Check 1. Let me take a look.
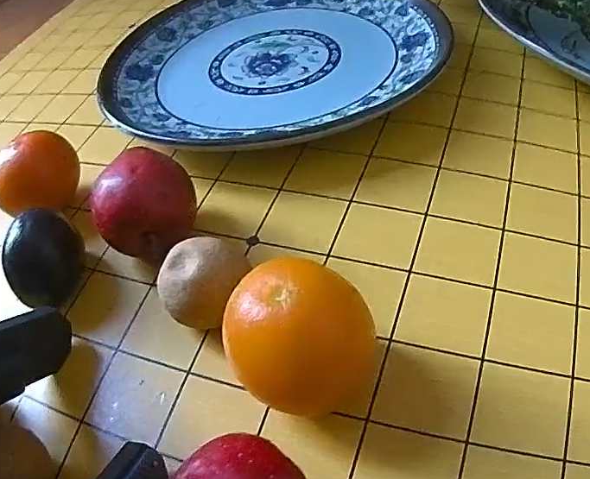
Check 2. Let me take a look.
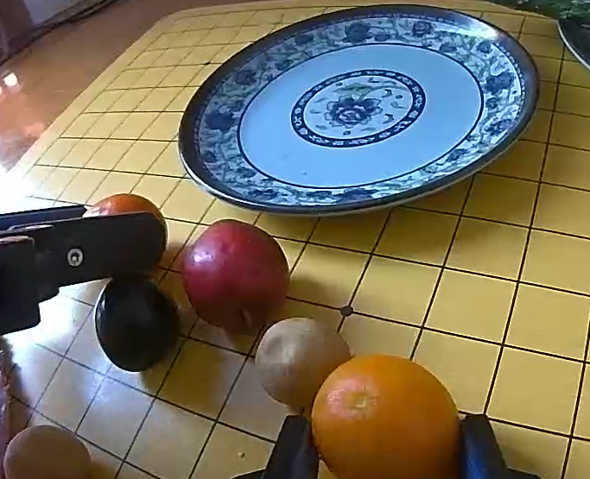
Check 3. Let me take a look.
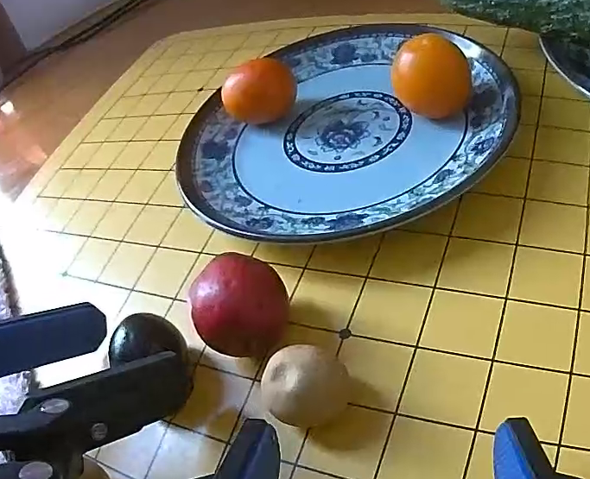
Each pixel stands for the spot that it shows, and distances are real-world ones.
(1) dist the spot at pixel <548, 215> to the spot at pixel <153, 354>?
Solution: 0.140m
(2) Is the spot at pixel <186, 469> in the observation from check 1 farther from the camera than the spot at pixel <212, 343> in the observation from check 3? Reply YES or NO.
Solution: NO
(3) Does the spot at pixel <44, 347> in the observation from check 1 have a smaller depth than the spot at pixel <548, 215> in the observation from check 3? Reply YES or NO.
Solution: YES
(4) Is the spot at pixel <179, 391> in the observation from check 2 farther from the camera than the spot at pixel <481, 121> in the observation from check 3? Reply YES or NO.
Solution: NO
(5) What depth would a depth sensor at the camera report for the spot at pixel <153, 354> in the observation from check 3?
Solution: 0.157m
